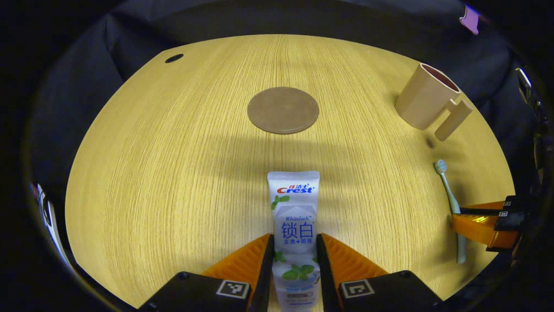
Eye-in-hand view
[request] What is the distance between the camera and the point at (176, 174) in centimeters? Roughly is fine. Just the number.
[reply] 19
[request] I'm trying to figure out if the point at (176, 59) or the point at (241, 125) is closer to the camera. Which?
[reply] point at (241, 125)
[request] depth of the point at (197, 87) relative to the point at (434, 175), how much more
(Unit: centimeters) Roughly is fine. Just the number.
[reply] 8
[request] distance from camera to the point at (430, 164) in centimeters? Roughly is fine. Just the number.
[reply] 19
